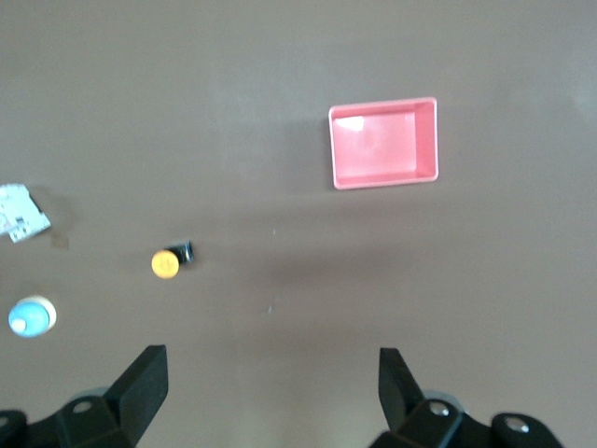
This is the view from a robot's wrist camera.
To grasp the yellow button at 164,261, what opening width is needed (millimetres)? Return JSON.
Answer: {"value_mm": 37}
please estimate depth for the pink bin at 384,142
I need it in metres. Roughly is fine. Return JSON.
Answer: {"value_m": 0.55}
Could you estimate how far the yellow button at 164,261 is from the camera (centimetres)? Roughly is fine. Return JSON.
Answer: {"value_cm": 51}
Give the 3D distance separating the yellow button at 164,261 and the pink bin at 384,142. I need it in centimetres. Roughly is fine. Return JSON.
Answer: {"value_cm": 37}
